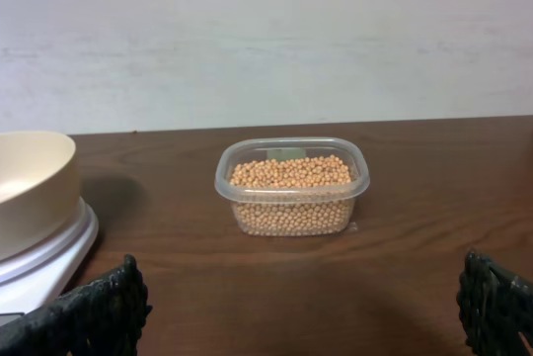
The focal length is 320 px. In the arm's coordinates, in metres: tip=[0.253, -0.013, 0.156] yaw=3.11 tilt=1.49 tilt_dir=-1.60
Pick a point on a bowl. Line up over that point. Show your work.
Bowl: at (31, 173)
Spot straight below the gripper: below the image
Offset right in the image ~ -0.300 m
Offset up in the image ~ 0.241 m
Image right, in the arm's axes = (cos(yaw), sin(yaw)) = (cos(3.11), sin(3.11)) = (-1.000, 0.032)
Image up, in the arm's axes = (-sin(yaw), cos(yaw)) = (-0.032, -1.000)
Move = offset right * image right + offset up * image up = -0.300 * (-1.000, 0.032) + 0.241 * (-0.032, -1.000) = (0.292, -0.251) m
Target = tip + move = (0.253, -0.013) + (0.292, -0.251) = (0.545, -0.264) m
Distance to move = sqrt(0.292**2 + (-0.251)**2) = 0.385 m
Lined up before moving (within 0.02 m)? 0.385 >= 0.02, so no
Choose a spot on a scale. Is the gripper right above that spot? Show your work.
Scale: at (27, 280)
Spot straight below the gripper: below the image
Offset right in the image ~ -0.240 m
Offset up in the image ~ 0.129 m
Image right, in the arm's axes = (cos(yaw), sin(yaw)) = (cos(3.11), sin(3.11)) = (-1.000, 0.032)
Image up, in the arm's axes = (-sin(yaw), cos(yaw)) = (-0.032, -1.000)
Move = offset right * image right + offset up * image up = -0.240 * (-1.000, 0.032) + 0.129 * (-0.032, -1.000) = (0.236, -0.137) m
Target = tip + move = (0.253, -0.013) + (0.236, -0.137) = (0.489, -0.150) m
Distance to move = sqrt(0.236**2 + (-0.137)**2) = 0.273 m
Lined up (within 0.02 m)? 0.273 >= 0.02, so no
